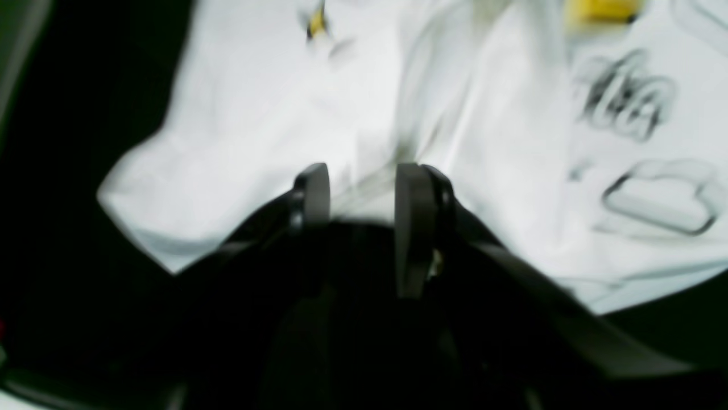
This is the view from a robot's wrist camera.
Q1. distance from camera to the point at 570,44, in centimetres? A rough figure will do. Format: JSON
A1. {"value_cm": 16}

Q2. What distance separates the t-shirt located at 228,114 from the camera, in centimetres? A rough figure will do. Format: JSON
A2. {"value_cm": 23}

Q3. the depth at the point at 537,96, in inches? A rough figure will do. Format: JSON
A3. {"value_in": 6}

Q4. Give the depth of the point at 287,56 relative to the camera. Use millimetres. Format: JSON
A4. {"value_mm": 211}

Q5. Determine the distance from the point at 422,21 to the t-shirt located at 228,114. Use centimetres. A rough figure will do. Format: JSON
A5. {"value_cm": 15}

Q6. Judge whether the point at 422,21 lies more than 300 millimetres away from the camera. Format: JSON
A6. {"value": false}

